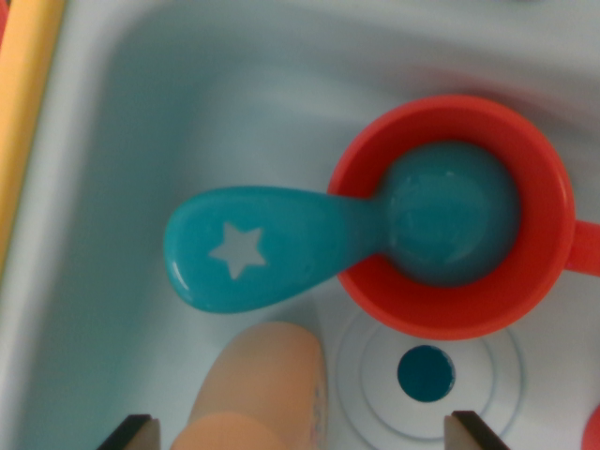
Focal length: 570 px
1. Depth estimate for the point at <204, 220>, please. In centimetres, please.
Maybe 12.3 cm.
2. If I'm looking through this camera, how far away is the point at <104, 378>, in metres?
I'd say 0.168 m.
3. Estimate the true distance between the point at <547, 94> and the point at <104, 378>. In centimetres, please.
Estimated: 14.1 cm.
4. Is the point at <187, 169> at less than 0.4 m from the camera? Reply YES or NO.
YES
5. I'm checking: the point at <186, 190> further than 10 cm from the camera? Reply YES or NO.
YES
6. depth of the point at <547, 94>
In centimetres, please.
13.4 cm, roughly.
